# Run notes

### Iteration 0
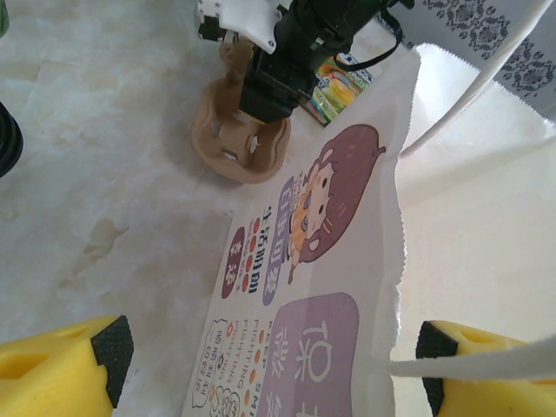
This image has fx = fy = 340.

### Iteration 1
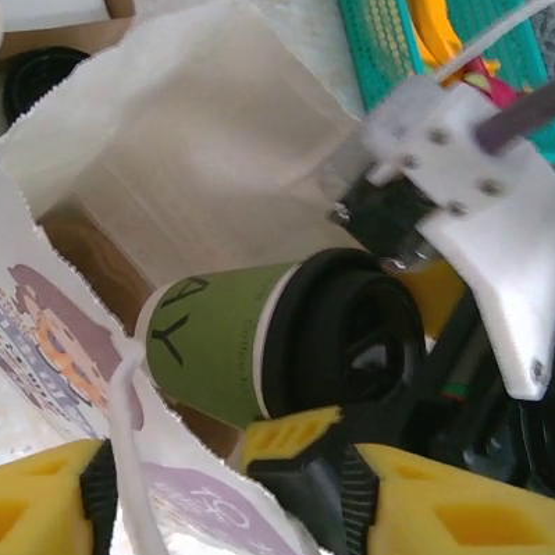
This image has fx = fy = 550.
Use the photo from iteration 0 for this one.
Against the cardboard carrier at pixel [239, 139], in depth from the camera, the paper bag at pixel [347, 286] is closer.
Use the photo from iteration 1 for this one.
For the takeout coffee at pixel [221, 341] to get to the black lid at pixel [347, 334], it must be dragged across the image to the right.
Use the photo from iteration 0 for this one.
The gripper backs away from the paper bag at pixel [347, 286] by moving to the left.
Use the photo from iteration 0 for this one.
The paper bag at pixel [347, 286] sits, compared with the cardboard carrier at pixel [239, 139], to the right in the photo.
